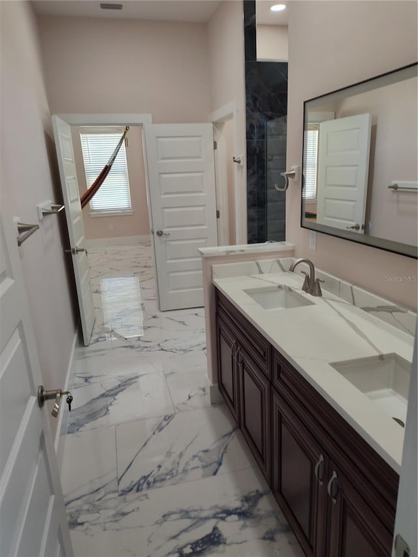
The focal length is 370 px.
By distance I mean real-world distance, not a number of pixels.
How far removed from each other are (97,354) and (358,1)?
119 inches

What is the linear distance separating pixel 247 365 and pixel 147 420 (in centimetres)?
95

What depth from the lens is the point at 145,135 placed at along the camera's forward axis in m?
3.78

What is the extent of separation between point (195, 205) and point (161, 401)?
7.30 ft

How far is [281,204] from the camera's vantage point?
339 centimetres

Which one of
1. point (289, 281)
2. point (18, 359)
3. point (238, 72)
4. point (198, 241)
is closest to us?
point (18, 359)

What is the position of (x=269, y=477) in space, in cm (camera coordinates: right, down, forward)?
(27, 89, 167)

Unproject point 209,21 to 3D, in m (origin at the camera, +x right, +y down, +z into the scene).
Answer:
(0.00, -2.58, 3.71)

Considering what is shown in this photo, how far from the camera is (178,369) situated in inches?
118

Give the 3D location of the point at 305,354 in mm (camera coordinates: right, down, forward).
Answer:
(340, 266, 1300)

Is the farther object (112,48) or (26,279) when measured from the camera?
(112,48)

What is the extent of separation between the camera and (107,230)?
7887 millimetres

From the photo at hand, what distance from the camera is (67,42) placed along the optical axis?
3518 millimetres

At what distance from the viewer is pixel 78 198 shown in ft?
12.4

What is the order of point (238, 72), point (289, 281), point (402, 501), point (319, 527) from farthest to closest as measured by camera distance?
point (238, 72), point (289, 281), point (319, 527), point (402, 501)

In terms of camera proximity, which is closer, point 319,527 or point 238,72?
point 319,527

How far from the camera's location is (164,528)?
5.44 ft

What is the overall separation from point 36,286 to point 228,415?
1.42 meters

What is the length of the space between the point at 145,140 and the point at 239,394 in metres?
2.84

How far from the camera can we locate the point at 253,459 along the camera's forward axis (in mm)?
2008

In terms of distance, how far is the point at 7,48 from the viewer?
2061mm

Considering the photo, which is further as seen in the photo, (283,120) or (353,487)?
(283,120)

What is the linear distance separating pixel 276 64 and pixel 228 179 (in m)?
1.40
